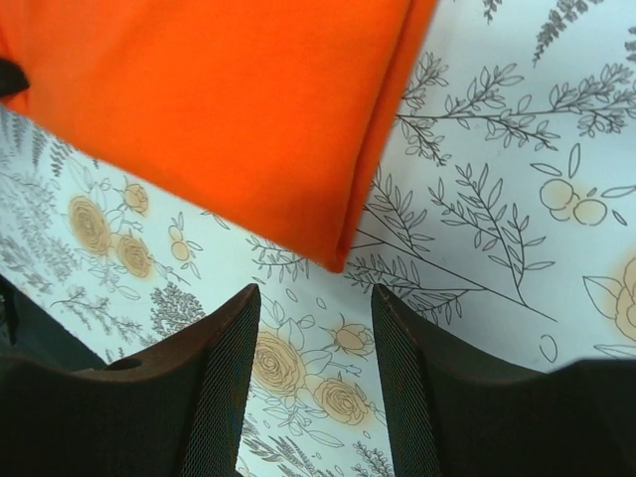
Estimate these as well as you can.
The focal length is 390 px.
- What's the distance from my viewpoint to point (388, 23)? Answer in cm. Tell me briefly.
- Its depth is about 11.8cm.
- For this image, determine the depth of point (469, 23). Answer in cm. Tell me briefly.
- It's about 11.4cm away.
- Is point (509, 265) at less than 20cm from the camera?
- Yes
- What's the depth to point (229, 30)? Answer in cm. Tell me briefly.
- Looks like 14.5cm.
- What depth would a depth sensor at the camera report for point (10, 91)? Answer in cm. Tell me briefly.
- The camera is 21.1cm from point (10, 91).
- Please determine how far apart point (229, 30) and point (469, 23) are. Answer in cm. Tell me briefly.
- roughly 8.5cm
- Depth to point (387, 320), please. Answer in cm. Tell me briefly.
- The depth is 11.5cm.
